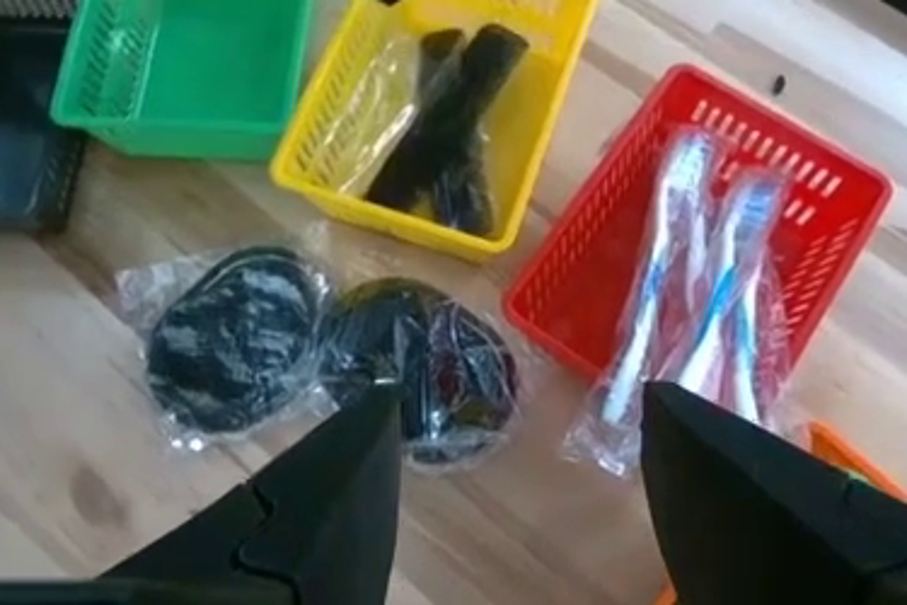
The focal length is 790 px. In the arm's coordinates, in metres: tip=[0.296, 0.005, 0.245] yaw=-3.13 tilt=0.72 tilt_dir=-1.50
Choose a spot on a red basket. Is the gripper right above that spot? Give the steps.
Red basket: pixel (695, 228)
Going straight down, the gripper lands at: (511, 520)
Gap right in the image ≈ 0.083 m
Gap up in the image ≈ 0.120 m
Image right, in the arm's axes = (cos(yaw), sin(yaw)) = (cos(-3.13), sin(-3.13)) = (-1.000, -0.012)
Image up, in the arm's axes = (-sin(yaw), cos(yaw)) = (0.012, -1.000)
Move = gap right × image right + gap up × image up = 0.083 × (-1.000, -0.012) + 0.120 × (0.012, -1.000) = (-0.082, -0.121) m
Goal = tip + move = (0.296, 0.005) + (-0.082, -0.121) = (0.214, -0.116) m
Distance to move = √((-0.082)² + (-0.121)²) = 0.146 m
Lined up (within 0.02 m)? 0.146 ≥ 0.02, so no
